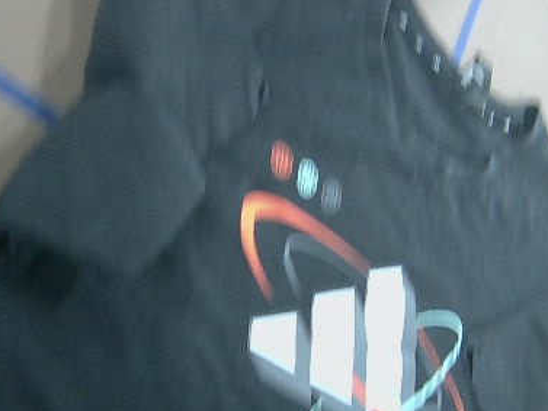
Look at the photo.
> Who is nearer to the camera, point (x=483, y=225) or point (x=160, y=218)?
point (x=160, y=218)
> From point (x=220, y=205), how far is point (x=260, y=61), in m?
about 0.099 m
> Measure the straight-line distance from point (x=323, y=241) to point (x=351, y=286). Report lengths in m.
about 0.038 m
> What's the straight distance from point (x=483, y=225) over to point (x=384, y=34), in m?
about 0.174 m
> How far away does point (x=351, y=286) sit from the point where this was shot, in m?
about 0.463 m
